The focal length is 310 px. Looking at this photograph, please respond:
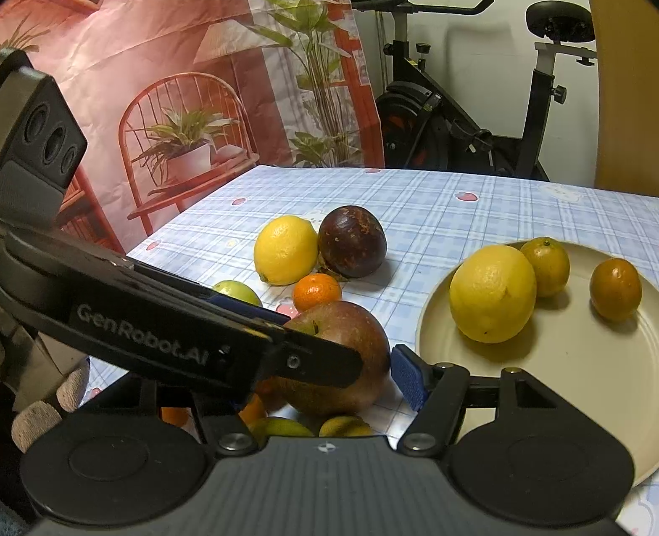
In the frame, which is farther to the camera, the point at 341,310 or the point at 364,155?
the point at 364,155

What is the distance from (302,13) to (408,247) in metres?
0.96

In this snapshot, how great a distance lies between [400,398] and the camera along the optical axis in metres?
0.17

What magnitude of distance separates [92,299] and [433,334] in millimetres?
177

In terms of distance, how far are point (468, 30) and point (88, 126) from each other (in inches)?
52.82

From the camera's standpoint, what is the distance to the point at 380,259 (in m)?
0.25

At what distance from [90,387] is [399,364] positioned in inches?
11.12

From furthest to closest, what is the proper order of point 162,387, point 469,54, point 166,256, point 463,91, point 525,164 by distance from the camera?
1. point 463,91
2. point 469,54
3. point 525,164
4. point 166,256
5. point 162,387

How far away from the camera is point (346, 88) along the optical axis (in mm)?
982

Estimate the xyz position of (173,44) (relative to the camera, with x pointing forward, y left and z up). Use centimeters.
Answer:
(64.3, 43.9, 63.7)

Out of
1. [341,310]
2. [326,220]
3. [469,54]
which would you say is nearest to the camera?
[341,310]

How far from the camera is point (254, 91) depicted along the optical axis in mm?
845

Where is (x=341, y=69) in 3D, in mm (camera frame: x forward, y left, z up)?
(940, -41, 693)

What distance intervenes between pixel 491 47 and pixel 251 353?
1.31 meters

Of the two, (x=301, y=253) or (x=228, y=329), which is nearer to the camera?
(x=228, y=329)

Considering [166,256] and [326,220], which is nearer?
[326,220]

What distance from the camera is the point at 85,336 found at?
6.2cm

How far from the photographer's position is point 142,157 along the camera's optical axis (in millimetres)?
750

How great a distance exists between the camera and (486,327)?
0.516ft

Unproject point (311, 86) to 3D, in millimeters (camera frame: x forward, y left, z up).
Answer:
(924, 58, 605)

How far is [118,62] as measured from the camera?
58.0cm

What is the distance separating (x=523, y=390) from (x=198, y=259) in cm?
36.7

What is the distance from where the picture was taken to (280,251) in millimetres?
259
